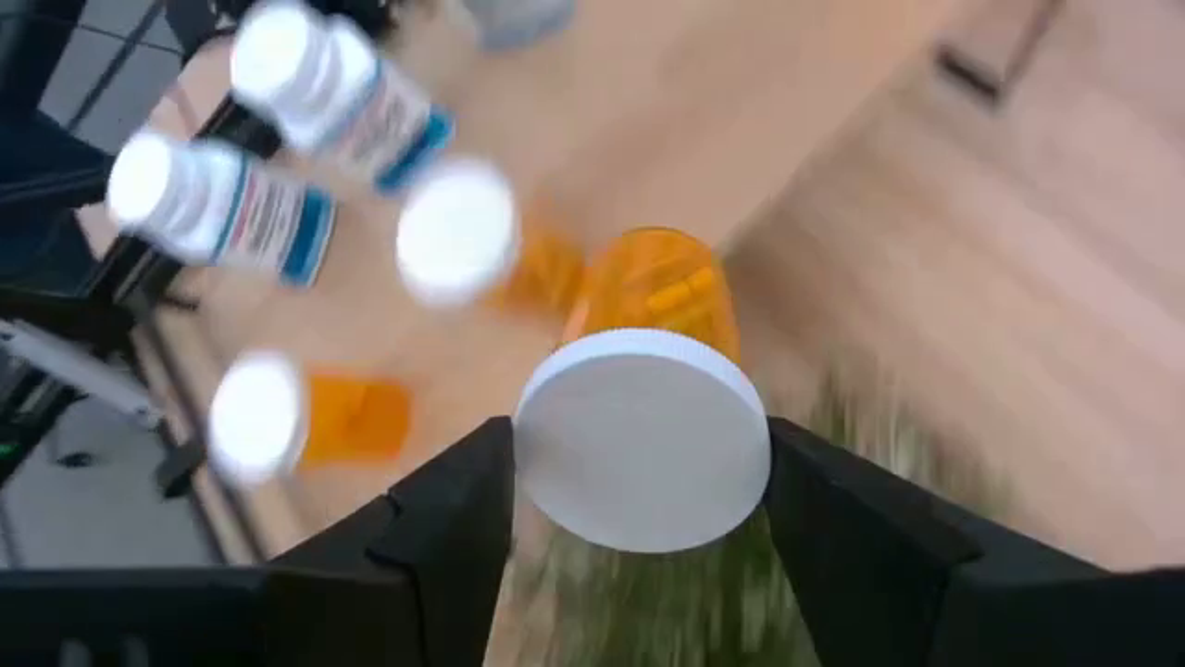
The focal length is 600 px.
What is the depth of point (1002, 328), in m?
0.314
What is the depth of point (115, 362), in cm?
57.7
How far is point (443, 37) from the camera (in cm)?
30.5
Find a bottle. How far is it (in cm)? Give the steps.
Pixel: (219, 210)
Edges: (201, 263), (238, 150)
Apparent span = sqrt((238 - 201)**2 + (263 - 150)**2) = 119 px
Real span ~ 5.1 cm
Distance from the camera = focal length * real span / apparent span = 600 * 5.1 / 119 = 25.7 cm
